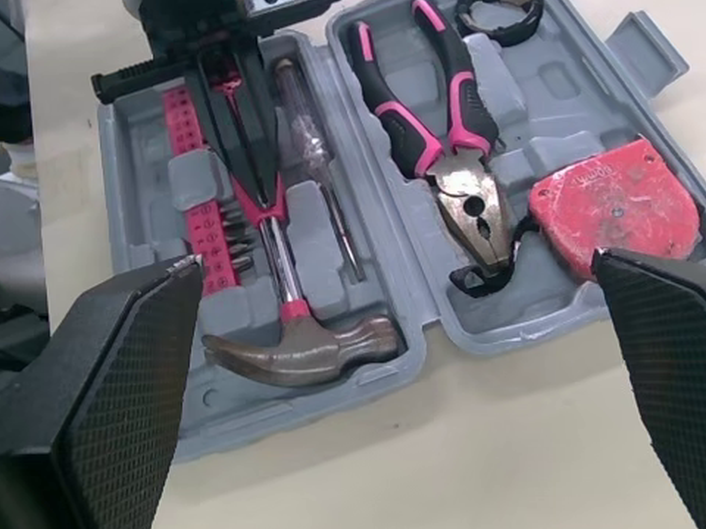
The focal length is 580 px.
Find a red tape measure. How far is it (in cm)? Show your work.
Location: (605, 212)
Opposite edges: (548, 241), (686, 188)
Span in pixels = √((686 - 548)² + (241 - 188)²) = 148 px
Physical span ≈ 5.8 cm
Depth = focal length · physical span / span in pixels = 580 · 5.8 / 148 = 22.7 cm
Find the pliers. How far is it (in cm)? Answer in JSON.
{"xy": [471, 197], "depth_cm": 24.5}
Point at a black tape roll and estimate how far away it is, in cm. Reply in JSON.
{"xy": [500, 9], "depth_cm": 30.3}
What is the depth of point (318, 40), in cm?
32.5
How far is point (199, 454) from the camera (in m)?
0.210
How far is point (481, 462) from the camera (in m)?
0.210
